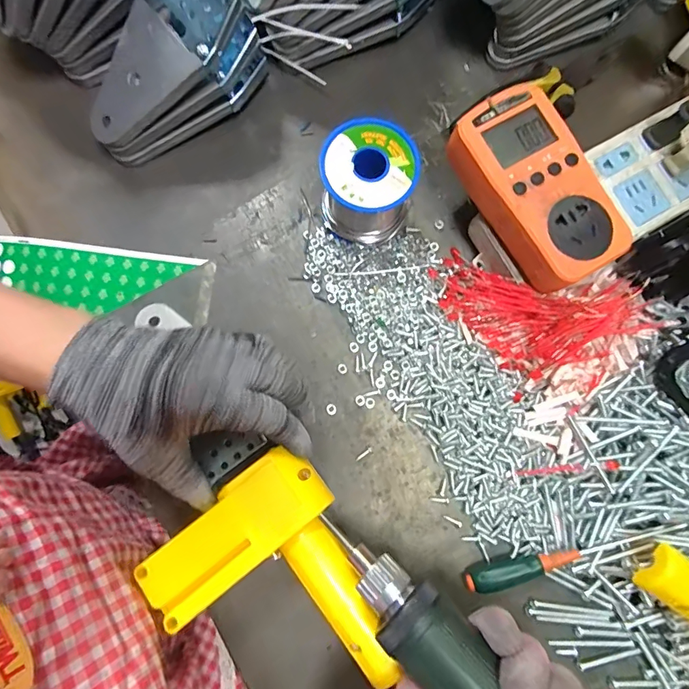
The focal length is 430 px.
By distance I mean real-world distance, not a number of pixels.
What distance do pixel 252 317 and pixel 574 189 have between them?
236 mm

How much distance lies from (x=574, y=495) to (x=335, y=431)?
174 millimetres

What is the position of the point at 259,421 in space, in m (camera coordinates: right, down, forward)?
(-0.048, 0.043, 0.242)

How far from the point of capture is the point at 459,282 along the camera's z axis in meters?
0.324

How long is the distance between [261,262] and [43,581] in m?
0.233

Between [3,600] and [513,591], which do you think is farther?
[513,591]

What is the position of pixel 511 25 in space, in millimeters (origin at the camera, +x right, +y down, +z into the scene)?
(126, -240, 323)

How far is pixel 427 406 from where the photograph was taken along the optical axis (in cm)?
31.4

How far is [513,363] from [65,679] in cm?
30.7

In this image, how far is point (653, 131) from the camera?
32.3cm

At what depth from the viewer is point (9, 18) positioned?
11.30 inches

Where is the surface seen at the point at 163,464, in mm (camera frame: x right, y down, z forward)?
(-104, 69, 244)

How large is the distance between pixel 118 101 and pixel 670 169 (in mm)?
409

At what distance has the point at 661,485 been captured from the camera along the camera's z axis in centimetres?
28.7

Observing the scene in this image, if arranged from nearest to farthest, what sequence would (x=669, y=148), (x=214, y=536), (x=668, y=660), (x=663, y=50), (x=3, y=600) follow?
(x=3, y=600), (x=214, y=536), (x=668, y=660), (x=669, y=148), (x=663, y=50)

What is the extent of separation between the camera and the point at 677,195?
1.047 feet

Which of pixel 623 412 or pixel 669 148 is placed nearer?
pixel 623 412

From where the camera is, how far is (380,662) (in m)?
0.243

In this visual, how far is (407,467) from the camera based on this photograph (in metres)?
0.312

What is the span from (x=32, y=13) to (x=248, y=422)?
31.2 centimetres

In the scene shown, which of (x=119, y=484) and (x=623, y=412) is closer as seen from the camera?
(x=623, y=412)

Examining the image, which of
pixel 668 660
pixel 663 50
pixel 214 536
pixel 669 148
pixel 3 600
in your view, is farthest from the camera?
pixel 663 50

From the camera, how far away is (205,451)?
281 mm
